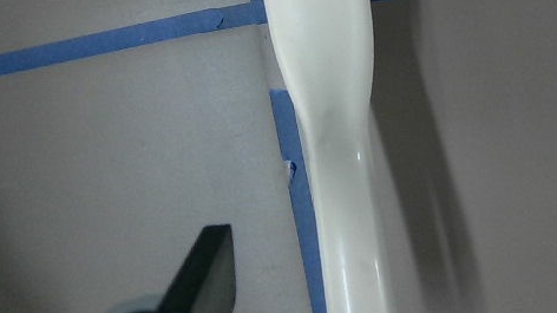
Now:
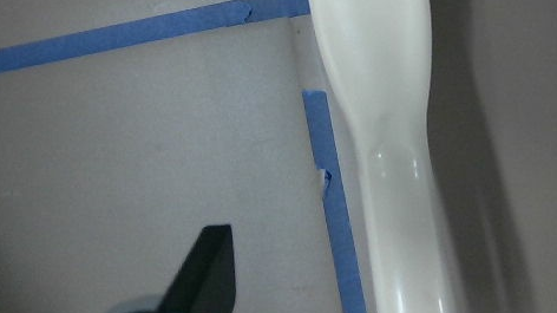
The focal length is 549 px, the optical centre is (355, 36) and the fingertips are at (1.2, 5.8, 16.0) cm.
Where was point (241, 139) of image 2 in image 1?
[215, 134]
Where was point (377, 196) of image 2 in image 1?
[323, 183]
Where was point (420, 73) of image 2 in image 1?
[363, 74]
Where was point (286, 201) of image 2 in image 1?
[255, 189]
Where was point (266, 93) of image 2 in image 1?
[237, 93]
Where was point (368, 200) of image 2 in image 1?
[316, 186]
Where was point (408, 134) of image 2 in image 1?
[352, 127]
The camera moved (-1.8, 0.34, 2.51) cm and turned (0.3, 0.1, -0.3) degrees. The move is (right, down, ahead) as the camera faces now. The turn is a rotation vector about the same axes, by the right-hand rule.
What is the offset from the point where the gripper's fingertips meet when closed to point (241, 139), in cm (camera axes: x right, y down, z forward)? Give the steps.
Same point in image 1: (215, 134)
Lens distortion: small
With the camera's turn undone = (215, 134) rotated by (-0.3, -0.1, 0.3) degrees = (213, 136)
Shift in x = 213 - 241 = -28 px
Pixels from centre = 213 - 355 = -142 px
Depth = (focal length × move right - pixels from centre × move ahead) / shift = (549 × (-1.8) - (-142) × 2.51) / (-28) = (-988.2 - (-356.42)) / (-28) = -631.78 / (-28) = 22.6 cm
Right of the camera = (x - centre x) × depth / focal length = (241 - 355) × 22.6 / 549 = -4.7 cm
Down from the camera = (y - centre y) × depth / focal length = (139 - 36) × 22.6 / 549 = 4.2 cm
From the fingertips = (right, down, depth) - fingertips = (-4.7, 4.2, 22.6) - (1.2, 5.8, 16.0) = (-5.9, -1.6, 6.6) cm
Between the fingers? no
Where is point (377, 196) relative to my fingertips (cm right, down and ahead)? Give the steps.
Same point in image 1: (323, 183)
Lens distortion: small
With the camera's turn undone = (323, 183) rotated by (-0.3, -0.1, 0.3) degrees = (321, 186)
Shift in x = 321 - 377 = -56 px
Pixels from centre = 321 - 355 = -34 px
Depth = (focal length × move right - pixels from centre × move ahead) / shift = (549 × (-1.8) - (-34) × 2.51) / (-56) = (-988.2 - (-85.34)) / (-56) = -902.86 / (-56) = 16.1 cm
Right of the camera = (x - centre x) × depth / focal length = (377 - 355) × 16.1 / 549 = 0.6 cm
Down from the camera = (y - centre y) × depth / focal length = (196 - 36) × 16.1 / 549 = 4.7 cm
From the fingertips = (right, down, depth) - fingertips = (0.6, 4.7, 16.1) - (1.2, 5.8, 16.0) = (-0.6, -1.1, 0.1) cm
Between the fingers? maybe
